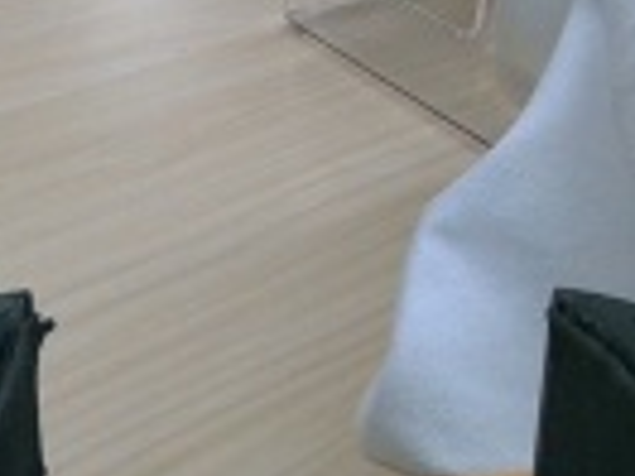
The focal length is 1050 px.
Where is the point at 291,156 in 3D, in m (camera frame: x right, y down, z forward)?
(-0.010, -0.028, 0.369)

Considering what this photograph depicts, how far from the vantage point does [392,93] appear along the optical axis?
409 mm

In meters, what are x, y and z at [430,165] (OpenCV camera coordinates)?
(0.038, -0.024, 0.369)

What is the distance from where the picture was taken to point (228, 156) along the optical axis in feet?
1.21

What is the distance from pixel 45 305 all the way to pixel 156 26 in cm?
18.9

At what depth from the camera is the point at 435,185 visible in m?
0.36

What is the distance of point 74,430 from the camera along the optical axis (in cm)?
26.0

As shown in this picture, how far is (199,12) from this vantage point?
46.6 centimetres

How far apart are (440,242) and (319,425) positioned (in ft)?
0.34

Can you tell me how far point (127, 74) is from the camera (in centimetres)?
41.6

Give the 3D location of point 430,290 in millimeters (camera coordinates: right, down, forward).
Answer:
(18, 9, 171)

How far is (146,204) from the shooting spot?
0.34 meters

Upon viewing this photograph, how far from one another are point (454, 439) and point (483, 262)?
33mm

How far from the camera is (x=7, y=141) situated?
1.212 ft

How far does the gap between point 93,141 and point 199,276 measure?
0.09 m

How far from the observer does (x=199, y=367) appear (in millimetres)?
281
